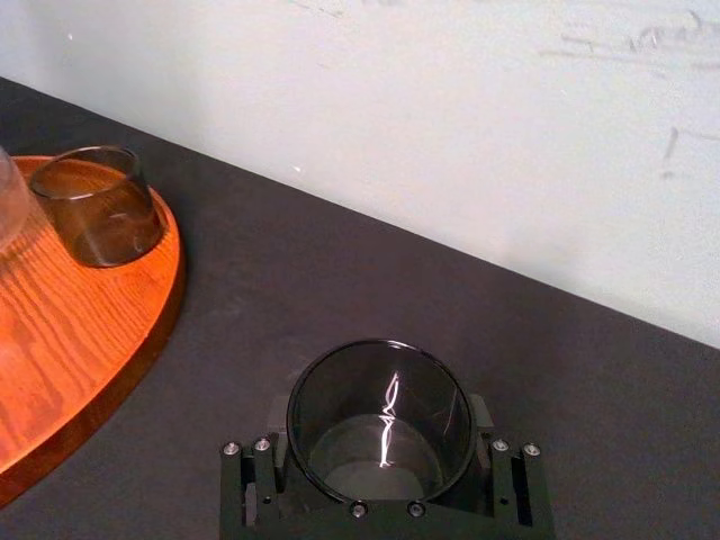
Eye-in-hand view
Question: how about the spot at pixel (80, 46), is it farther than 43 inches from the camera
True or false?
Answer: False.

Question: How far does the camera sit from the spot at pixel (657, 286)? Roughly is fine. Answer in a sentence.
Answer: The camera depth at the spot at pixel (657, 286) is 11 inches.

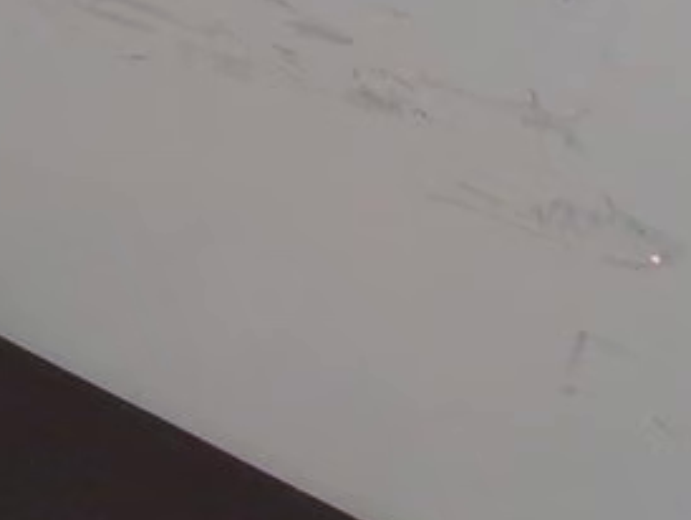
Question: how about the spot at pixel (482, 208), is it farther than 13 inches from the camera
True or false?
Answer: True.

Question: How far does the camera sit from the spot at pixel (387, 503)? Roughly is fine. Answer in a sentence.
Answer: The camera depth at the spot at pixel (387, 503) is 17 inches.

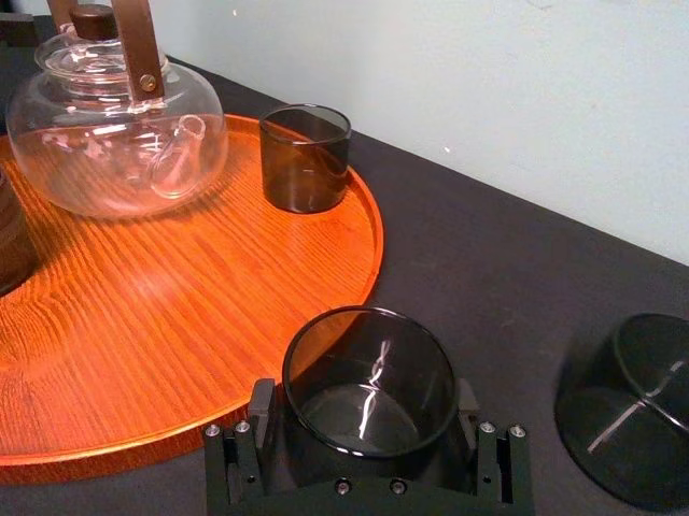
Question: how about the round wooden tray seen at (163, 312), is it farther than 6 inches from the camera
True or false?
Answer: True.

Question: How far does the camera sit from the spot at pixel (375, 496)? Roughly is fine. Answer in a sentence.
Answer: The camera depth at the spot at pixel (375, 496) is 5 inches.

